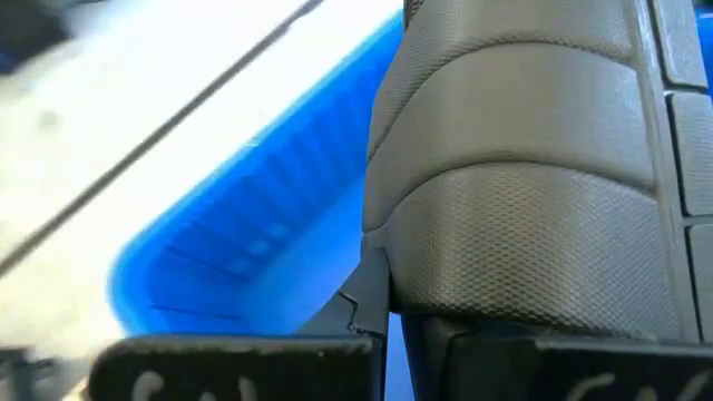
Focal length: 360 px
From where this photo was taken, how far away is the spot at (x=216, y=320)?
406 millimeters
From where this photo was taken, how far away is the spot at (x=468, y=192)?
72 millimeters
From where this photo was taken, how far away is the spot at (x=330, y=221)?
521 millimeters
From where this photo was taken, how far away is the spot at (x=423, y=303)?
73 millimeters
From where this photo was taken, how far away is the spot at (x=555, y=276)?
63 millimeters
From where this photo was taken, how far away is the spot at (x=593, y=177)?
68 millimeters
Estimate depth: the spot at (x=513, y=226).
67 millimeters
